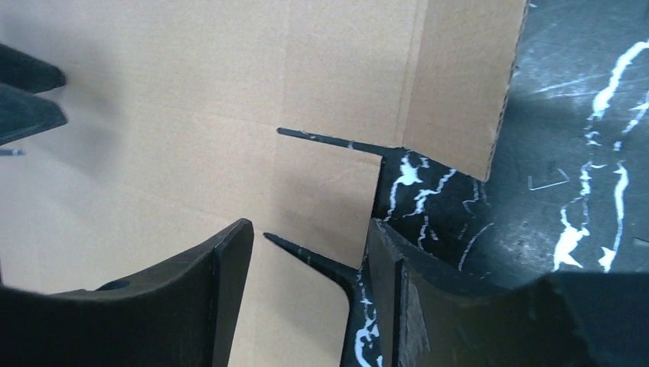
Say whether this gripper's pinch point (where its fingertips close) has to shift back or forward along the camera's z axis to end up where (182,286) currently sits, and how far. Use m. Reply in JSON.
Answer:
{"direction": "back", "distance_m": 0.074}

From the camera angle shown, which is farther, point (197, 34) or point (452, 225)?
point (197, 34)

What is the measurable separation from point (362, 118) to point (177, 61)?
0.117m

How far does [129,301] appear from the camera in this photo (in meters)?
0.055

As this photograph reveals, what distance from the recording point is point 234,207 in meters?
0.191

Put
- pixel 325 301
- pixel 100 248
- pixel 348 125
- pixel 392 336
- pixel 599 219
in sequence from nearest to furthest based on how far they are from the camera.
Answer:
1. pixel 392 336
2. pixel 599 219
3. pixel 348 125
4. pixel 325 301
5. pixel 100 248

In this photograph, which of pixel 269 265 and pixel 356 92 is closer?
pixel 356 92

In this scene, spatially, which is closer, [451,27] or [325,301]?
[451,27]

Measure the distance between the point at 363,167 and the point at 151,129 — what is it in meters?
0.141

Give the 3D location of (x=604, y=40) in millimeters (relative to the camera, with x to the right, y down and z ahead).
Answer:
(93, -49, 109)

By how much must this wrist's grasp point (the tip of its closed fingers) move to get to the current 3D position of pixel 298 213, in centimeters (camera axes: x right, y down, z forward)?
(-0.6, -0.4, 2.4)

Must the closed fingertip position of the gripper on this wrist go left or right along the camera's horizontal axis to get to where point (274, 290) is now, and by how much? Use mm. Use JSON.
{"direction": "left", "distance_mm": 21}

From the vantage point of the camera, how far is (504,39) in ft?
0.396

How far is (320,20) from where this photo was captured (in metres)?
0.149

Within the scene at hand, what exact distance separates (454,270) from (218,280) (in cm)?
6.8

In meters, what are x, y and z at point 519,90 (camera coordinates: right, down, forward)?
(0.072, -0.036, 0.122)

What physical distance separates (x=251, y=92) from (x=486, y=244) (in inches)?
5.21

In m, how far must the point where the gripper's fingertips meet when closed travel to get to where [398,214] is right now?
0.041

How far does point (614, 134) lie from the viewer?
112 millimetres

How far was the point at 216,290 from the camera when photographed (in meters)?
0.099

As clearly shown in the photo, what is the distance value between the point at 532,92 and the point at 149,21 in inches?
7.98

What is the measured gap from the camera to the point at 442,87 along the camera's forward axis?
132mm

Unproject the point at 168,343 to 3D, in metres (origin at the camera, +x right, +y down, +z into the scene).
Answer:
(-0.033, 0.033, 0.068)

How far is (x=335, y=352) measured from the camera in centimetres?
18.0

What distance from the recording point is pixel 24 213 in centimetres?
30.3

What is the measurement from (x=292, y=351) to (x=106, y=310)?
0.164 metres

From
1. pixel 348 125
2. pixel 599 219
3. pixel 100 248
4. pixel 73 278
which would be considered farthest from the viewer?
pixel 73 278
